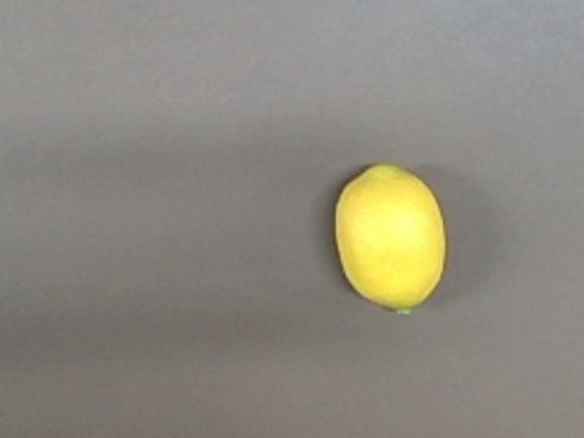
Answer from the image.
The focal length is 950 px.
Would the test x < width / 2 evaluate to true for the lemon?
no
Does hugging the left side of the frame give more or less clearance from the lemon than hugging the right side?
more
